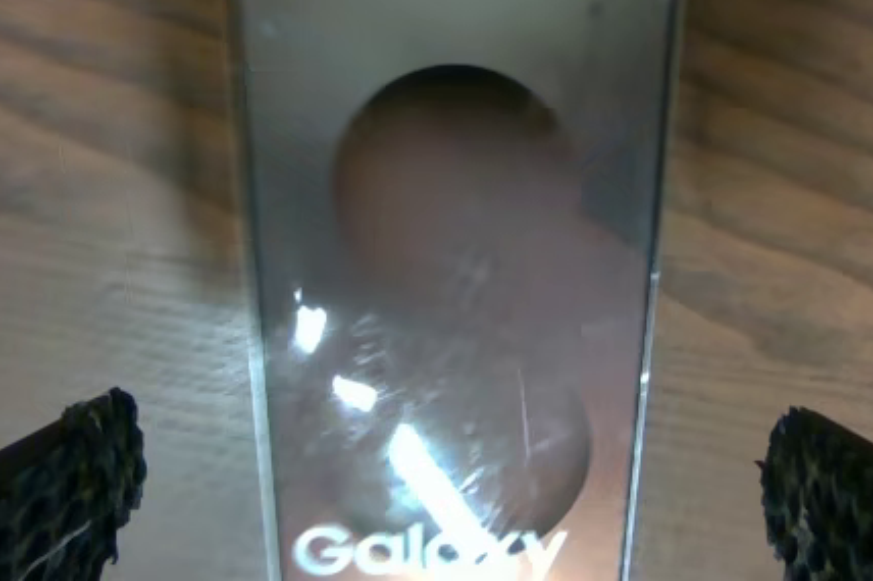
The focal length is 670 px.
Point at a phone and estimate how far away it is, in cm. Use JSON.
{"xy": [457, 13], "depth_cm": 11.1}
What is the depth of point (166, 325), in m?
0.131
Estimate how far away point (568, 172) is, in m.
0.119
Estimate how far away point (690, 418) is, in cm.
14.5
